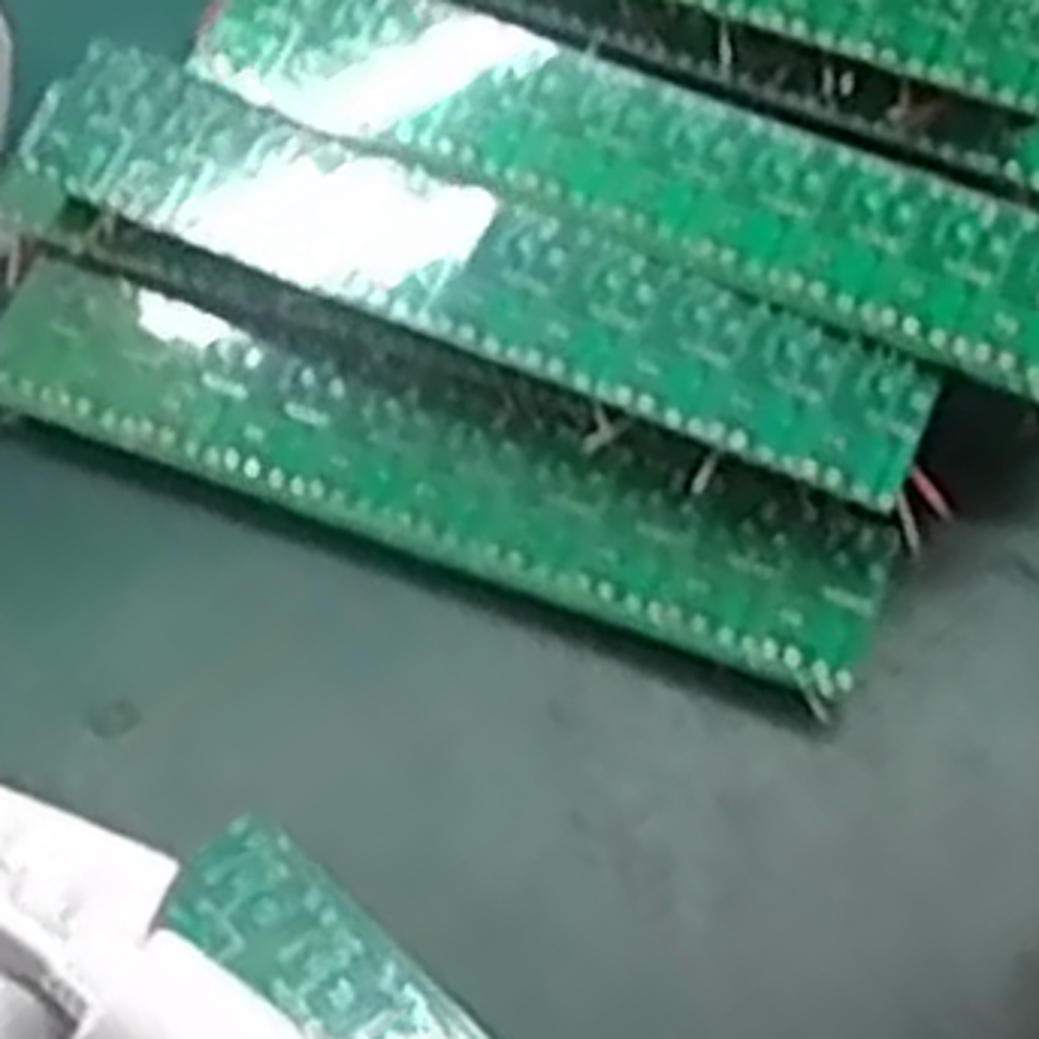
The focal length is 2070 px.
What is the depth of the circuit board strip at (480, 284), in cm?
45.0
